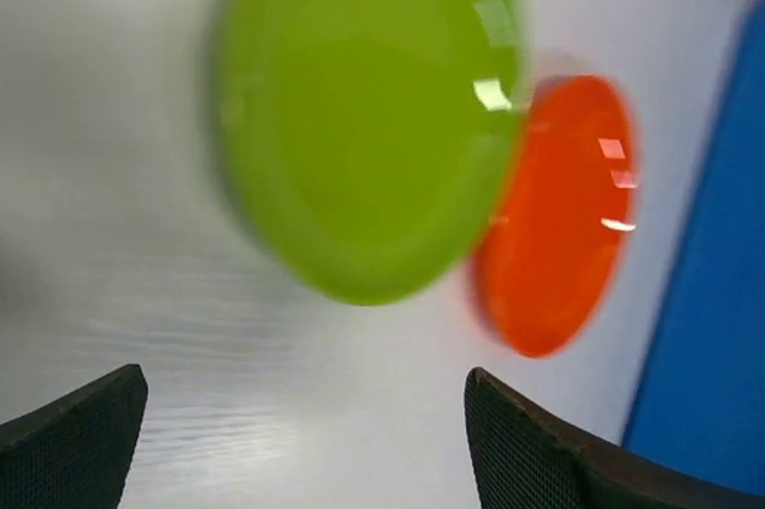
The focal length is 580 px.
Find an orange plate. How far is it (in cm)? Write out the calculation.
Pixel: (549, 253)
Edge pixels: (515, 348), (613, 87)
Span in pixels = √((613 - 515)² + (348 - 87)²) = 279 px
Actual span ≈ 13.8 cm
Distance from the camera = focal length × actual span / span in pixels = 580 × 13.8 / 279 = 28.7 cm
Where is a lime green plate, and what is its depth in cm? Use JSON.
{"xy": [372, 62], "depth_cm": 19.1}
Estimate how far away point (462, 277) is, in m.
0.267
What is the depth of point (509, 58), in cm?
23.2
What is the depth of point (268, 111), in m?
0.169
